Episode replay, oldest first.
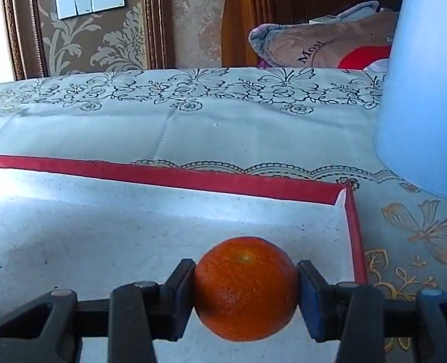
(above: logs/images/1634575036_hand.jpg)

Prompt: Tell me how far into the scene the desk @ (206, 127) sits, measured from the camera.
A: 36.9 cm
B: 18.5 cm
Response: A

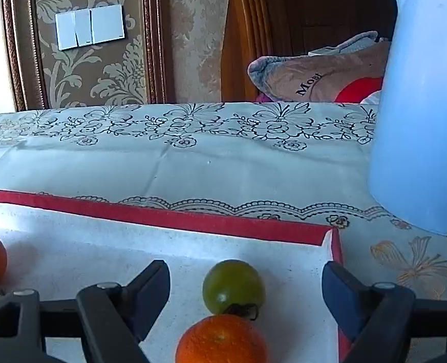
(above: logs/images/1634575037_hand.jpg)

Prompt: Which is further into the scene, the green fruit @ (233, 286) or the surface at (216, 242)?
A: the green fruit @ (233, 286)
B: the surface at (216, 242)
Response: B

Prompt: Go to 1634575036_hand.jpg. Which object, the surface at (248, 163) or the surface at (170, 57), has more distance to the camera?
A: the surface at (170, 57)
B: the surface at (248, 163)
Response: A

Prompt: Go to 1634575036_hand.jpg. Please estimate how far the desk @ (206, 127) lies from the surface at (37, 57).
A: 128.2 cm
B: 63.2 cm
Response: B

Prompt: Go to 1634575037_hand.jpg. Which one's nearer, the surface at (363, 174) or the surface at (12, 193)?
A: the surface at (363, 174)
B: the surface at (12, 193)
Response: B

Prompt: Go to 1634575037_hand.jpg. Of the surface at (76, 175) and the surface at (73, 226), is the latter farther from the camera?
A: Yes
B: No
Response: B

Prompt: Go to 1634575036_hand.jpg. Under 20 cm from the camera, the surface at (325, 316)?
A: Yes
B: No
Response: A

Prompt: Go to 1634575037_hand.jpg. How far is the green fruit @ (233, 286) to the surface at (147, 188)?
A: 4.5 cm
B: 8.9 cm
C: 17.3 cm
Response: C

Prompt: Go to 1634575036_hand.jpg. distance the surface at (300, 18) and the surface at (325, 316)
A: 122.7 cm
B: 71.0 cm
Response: A

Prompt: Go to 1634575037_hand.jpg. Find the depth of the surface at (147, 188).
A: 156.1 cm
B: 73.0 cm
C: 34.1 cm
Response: C

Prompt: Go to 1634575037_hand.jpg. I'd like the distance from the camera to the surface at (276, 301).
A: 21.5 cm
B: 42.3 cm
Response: A

